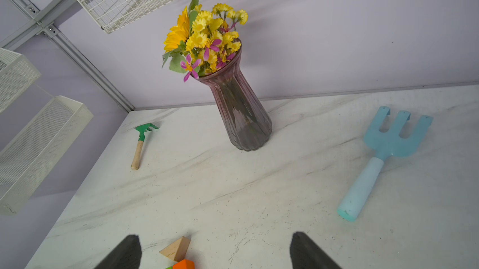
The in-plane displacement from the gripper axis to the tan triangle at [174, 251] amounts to 7.4 centimeters to the left and 25.0 centimeters down.
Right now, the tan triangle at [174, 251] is 30.8 centimeters from the gripper tips.
